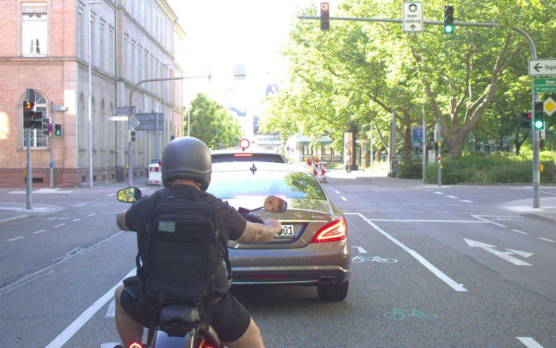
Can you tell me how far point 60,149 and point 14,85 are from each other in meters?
3.64

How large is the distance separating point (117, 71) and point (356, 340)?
50419 millimetres

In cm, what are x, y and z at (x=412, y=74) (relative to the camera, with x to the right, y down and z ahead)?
(766, -562, 5924)

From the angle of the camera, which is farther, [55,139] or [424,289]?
[55,139]

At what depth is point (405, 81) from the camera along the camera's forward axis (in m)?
59.0

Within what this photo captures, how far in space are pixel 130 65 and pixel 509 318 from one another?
2069 inches

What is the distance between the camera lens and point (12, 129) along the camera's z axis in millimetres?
48393

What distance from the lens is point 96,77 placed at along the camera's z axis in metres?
51.4

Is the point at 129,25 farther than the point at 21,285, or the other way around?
the point at 129,25

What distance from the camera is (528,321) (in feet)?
32.0

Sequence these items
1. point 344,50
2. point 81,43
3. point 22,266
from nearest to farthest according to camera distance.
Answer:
point 22,266
point 81,43
point 344,50

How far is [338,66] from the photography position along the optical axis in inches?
3002

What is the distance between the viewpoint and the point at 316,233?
9785mm

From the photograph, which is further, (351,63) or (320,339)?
(351,63)

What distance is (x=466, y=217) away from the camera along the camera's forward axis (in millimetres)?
26323

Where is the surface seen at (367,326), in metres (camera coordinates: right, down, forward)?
(0.81, 1.36, 9.41)

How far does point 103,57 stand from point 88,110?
5675 mm

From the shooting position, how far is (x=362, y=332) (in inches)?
356

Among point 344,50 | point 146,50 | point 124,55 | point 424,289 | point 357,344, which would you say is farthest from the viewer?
point 344,50

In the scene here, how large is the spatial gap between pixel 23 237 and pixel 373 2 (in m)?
34.9

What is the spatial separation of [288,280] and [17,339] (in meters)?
2.47

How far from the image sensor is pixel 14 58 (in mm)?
48185

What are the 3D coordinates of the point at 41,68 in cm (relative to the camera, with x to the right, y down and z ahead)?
(-1100, -484, 4836)
